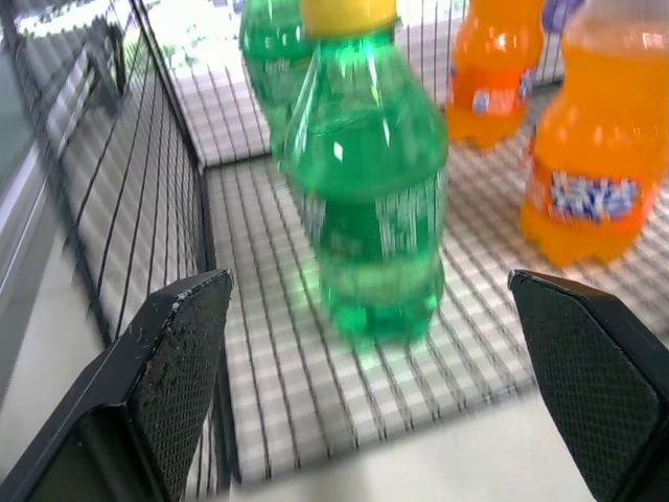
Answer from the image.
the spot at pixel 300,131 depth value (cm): 14.4
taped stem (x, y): no taped stem in view
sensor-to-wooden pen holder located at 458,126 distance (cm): can't see any wooden pen holder
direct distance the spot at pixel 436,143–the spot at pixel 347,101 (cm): 3.5
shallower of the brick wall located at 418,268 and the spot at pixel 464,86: can't see any brick wall
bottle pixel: 372,209
